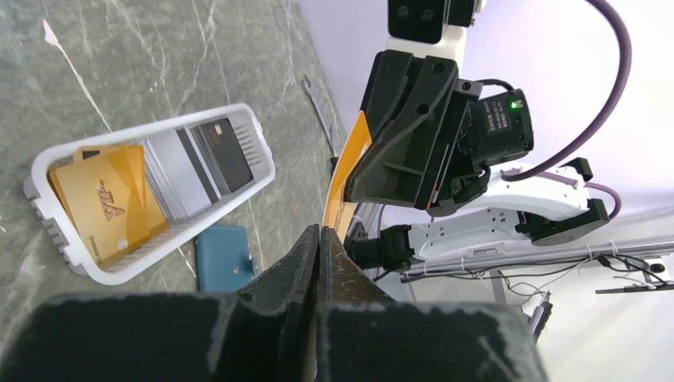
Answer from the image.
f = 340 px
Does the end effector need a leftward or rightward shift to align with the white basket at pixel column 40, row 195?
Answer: left
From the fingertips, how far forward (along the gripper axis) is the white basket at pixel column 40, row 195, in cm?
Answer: 5.4 cm
